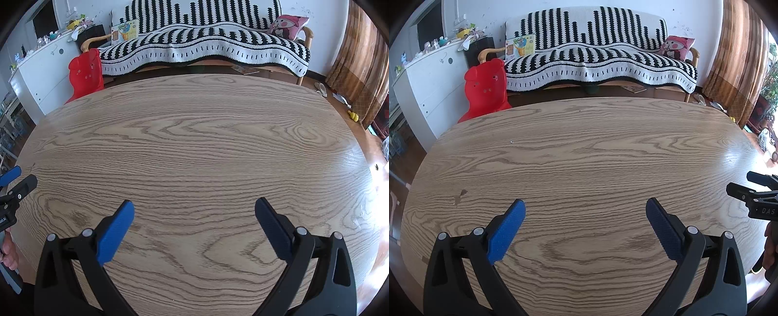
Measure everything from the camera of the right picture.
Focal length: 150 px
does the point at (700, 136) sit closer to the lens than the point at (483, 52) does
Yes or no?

Yes

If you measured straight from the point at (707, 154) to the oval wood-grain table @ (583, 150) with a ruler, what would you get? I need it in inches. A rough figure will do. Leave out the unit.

11

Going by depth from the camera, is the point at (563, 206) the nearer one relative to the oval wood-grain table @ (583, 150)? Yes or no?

Yes

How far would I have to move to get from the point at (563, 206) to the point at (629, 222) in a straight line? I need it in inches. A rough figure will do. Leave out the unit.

4

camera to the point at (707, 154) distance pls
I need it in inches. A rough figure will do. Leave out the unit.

10

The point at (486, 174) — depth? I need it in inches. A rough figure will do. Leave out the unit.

10

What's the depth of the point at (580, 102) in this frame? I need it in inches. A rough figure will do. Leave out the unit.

15

